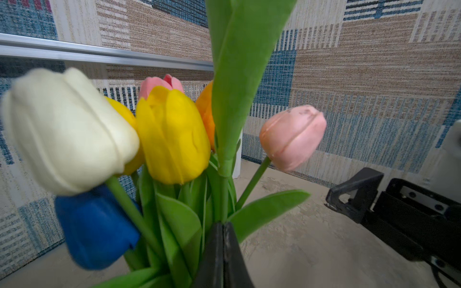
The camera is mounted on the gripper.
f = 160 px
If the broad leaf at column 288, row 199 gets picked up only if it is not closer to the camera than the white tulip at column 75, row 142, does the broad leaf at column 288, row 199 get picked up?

Yes.

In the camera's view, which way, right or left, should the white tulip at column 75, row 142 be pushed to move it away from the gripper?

Left.

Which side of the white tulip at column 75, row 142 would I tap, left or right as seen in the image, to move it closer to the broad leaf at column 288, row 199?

Left.

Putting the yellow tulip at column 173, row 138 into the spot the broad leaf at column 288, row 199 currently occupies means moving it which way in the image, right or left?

Right.

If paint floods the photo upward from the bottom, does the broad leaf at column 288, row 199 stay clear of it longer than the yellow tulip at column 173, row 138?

No.

